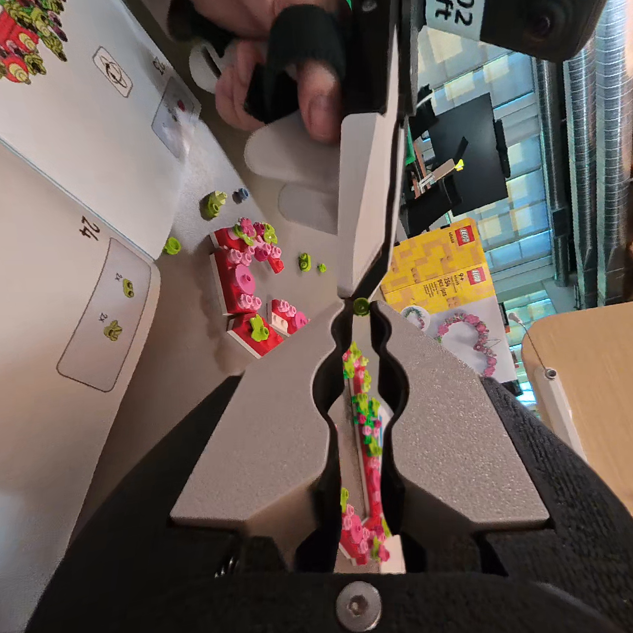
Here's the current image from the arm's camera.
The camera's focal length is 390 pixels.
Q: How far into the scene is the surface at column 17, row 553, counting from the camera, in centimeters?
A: Somewhere near 10.0 centimeters.
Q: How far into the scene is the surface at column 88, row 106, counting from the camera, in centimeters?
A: Somewhere near 16.5 centimeters.
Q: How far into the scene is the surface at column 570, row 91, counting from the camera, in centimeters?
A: Somewhere near 469.4 centimeters.
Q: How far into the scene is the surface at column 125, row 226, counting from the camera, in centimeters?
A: Somewhere near 16.2 centimeters.
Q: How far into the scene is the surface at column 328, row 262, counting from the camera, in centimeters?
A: Somewhere near 36.9 centimeters.
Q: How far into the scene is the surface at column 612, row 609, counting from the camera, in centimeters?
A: Somewhere near 4.6 centimeters.
